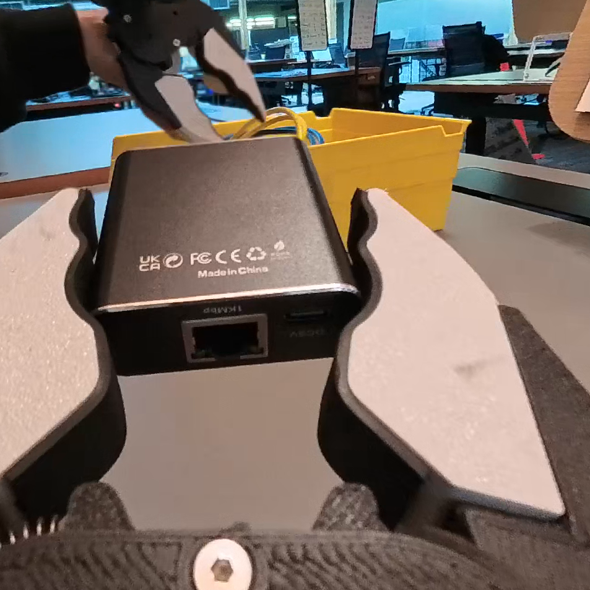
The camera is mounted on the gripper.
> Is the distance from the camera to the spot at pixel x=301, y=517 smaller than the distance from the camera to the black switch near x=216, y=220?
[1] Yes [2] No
2
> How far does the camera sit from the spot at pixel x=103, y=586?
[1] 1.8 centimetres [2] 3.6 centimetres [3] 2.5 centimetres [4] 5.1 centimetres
4
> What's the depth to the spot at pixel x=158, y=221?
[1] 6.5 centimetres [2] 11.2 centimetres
2
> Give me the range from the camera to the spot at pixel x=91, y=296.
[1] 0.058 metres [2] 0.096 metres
2
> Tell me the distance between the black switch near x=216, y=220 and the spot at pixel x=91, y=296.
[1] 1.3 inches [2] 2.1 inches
1
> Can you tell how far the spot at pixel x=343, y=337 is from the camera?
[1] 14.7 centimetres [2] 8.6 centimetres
2
